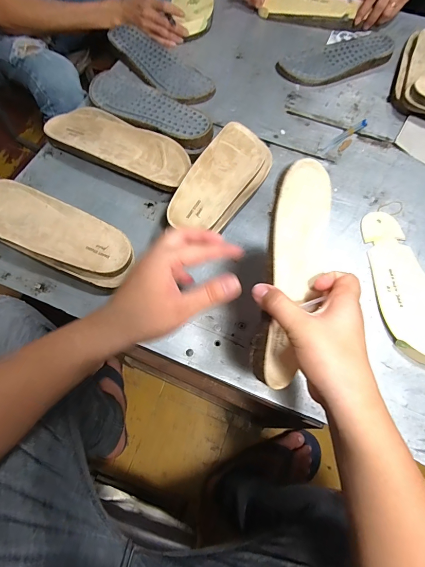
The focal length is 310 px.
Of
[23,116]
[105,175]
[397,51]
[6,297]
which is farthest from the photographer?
[23,116]

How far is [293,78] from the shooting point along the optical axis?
0.683 metres

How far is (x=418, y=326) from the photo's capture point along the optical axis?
462 millimetres

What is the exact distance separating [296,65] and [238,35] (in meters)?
0.177

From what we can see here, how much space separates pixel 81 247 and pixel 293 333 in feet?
1.149

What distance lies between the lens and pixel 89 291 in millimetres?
470

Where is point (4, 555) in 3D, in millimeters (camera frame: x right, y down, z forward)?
(-226, 295, 339)

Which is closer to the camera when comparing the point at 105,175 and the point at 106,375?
the point at 105,175

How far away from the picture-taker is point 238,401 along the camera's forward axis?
620mm

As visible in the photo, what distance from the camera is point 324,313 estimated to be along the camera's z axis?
0.305 metres

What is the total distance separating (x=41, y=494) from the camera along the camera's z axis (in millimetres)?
369

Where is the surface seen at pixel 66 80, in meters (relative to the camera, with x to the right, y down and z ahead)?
(-0.303, -0.422, 0.654)

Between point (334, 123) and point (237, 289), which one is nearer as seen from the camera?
point (237, 289)

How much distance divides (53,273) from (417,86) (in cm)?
75.3

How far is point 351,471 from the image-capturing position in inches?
10.74

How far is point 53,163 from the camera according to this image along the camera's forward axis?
0.586 metres

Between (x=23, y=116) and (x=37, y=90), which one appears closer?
(x=37, y=90)

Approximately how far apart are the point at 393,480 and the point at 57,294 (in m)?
0.466

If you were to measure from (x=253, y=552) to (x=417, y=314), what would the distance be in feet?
1.281

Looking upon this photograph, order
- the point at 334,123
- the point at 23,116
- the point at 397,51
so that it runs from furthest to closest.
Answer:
the point at 23,116 → the point at 397,51 → the point at 334,123

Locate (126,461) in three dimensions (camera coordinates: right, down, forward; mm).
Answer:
(-214, 445, 783)

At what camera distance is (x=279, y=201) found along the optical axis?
0.332 metres

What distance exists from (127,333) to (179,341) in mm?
150
